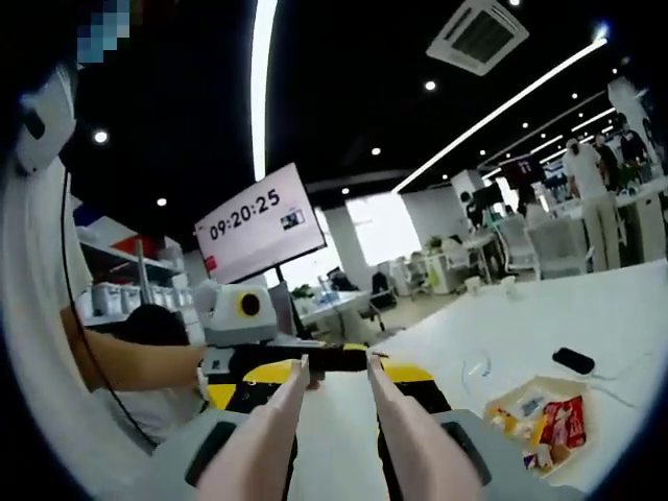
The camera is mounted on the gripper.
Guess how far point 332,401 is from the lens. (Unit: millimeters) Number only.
496
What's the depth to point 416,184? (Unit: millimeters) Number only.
5483
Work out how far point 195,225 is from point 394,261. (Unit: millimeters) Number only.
4700
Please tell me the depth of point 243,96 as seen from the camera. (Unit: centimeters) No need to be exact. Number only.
168
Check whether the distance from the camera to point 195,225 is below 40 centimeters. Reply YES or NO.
NO.
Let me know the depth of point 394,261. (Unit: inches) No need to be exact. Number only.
203
